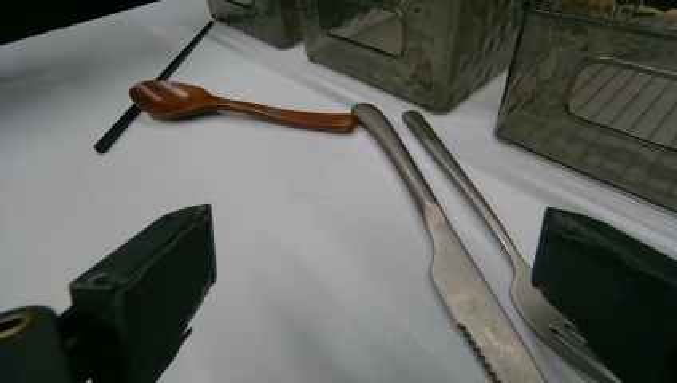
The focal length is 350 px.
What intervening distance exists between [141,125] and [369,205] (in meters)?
0.20

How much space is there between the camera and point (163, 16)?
44.4 centimetres

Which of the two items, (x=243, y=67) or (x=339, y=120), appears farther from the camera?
(x=243, y=67)

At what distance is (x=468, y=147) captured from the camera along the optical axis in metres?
0.21

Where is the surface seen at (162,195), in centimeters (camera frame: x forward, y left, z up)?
(20.9, 10.6, -0.3)

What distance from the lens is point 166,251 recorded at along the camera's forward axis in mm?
63

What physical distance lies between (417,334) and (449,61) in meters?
0.16

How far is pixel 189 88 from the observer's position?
26.1 centimetres

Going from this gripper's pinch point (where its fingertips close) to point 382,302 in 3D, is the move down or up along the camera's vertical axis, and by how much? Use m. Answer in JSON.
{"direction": "down", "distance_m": 0.040}

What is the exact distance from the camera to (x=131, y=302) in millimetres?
54

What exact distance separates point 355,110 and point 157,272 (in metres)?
0.20

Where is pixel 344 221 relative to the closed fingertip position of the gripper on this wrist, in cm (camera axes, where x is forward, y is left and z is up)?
(6.7, 0.6, -0.9)

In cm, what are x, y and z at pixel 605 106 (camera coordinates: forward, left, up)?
(22.0, -17.1, 5.5)

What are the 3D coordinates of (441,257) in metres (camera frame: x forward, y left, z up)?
(0.156, -0.046, -0.030)

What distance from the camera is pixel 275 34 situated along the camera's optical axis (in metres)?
0.33

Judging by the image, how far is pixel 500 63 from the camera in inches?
9.97

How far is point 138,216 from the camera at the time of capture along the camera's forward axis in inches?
7.84

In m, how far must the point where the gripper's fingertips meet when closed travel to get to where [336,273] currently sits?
0.06

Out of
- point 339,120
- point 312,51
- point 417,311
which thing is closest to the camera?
point 417,311

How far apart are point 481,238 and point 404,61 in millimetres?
129

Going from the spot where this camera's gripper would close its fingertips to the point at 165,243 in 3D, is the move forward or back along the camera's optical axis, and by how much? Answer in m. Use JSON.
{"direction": "back", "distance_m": 0.048}

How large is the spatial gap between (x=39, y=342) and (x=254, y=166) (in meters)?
0.17

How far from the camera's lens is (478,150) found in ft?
0.67

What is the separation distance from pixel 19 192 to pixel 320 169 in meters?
0.20

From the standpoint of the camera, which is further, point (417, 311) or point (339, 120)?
point (339, 120)

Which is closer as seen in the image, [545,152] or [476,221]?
[476,221]

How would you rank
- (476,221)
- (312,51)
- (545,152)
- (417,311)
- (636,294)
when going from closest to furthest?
1. (636,294)
2. (417,311)
3. (476,221)
4. (545,152)
5. (312,51)
